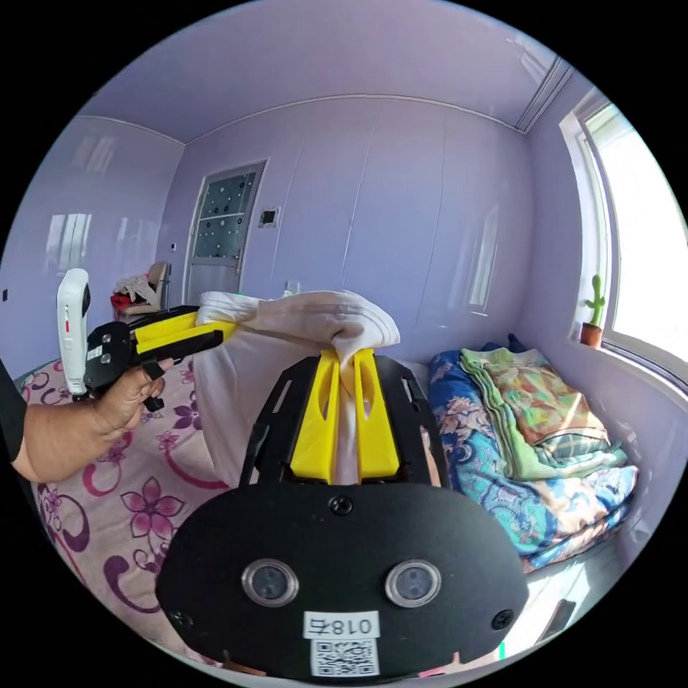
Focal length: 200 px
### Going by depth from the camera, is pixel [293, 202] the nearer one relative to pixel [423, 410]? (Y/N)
N

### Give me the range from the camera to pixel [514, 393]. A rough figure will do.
547 mm

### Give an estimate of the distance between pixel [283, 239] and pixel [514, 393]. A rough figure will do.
1626 mm

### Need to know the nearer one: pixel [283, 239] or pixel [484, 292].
pixel [484, 292]

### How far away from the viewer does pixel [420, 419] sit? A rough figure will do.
74 mm

